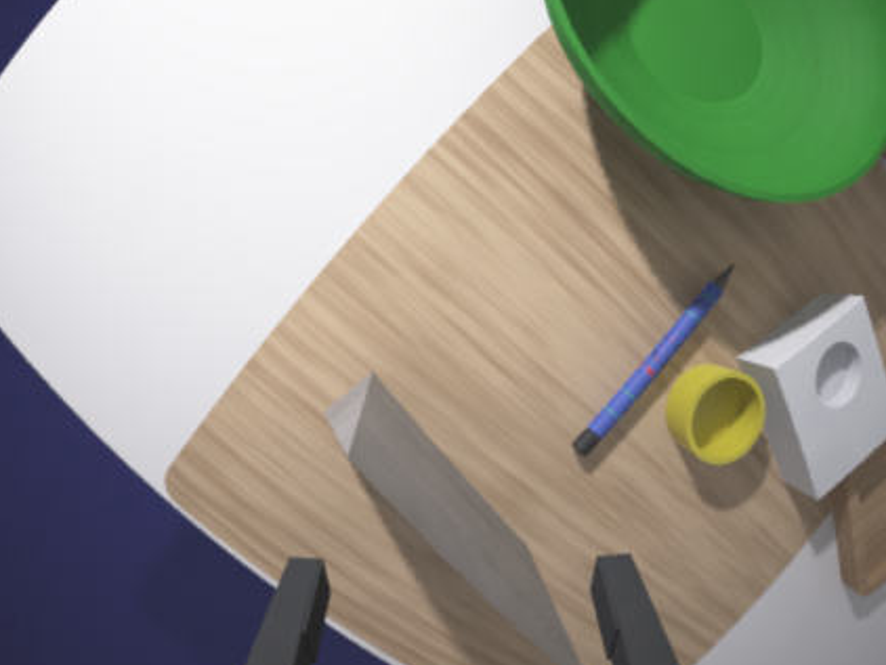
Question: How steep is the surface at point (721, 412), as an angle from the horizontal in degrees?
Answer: 0 degrees

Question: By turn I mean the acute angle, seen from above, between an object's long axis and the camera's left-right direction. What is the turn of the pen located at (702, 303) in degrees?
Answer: 48 degrees

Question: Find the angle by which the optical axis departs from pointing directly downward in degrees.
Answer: 8 degrees

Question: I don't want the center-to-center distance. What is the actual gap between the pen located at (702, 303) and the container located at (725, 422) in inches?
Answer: 0.5 in

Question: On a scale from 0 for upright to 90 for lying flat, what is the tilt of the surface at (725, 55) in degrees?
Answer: 90 degrees

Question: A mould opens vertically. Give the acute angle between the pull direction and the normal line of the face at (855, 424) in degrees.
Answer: 0 degrees

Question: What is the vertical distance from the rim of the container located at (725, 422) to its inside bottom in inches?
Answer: 0.8 in

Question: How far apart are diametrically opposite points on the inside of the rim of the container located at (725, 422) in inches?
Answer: 1.5 in

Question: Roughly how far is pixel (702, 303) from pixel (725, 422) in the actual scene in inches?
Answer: 2.5 in

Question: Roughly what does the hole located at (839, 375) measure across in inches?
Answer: 1.3 in

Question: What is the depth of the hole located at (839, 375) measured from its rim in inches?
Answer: 0.4 in

